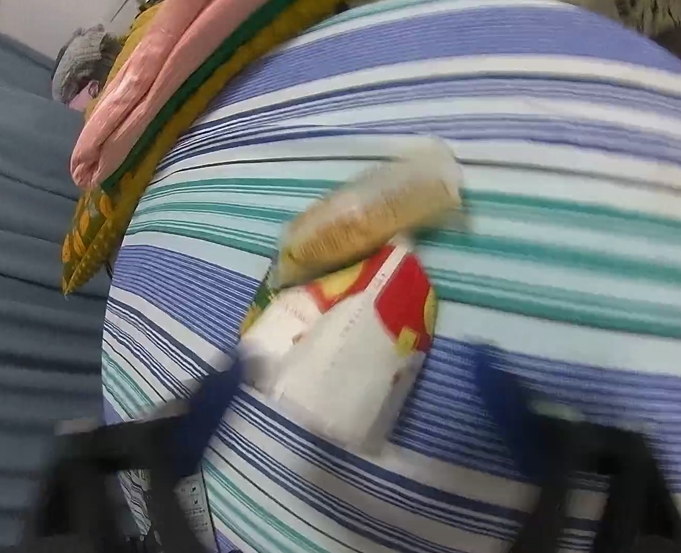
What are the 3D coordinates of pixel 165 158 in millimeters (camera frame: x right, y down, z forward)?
(-190, -124, 291)

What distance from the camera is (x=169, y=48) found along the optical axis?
20.0 centimetres

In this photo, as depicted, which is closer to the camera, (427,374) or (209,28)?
(427,374)

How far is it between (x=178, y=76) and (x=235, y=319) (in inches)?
9.32

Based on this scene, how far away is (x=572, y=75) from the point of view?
98 mm

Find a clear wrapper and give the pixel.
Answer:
(377,218)

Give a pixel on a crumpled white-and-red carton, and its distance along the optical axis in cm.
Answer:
[351, 353], 10.1 cm

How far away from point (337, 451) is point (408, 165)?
12.8 cm

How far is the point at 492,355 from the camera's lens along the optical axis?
4.20 inches

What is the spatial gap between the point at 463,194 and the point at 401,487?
127 millimetres

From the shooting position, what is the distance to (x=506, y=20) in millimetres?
119

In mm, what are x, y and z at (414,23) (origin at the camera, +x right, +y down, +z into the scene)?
(45, -160, 152)

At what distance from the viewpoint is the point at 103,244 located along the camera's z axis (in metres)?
0.360

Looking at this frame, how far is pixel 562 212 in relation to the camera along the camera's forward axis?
9.9cm

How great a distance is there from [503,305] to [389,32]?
0.179m

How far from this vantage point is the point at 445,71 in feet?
0.444

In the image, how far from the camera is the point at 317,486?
135 mm

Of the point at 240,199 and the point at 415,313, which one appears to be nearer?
the point at 415,313
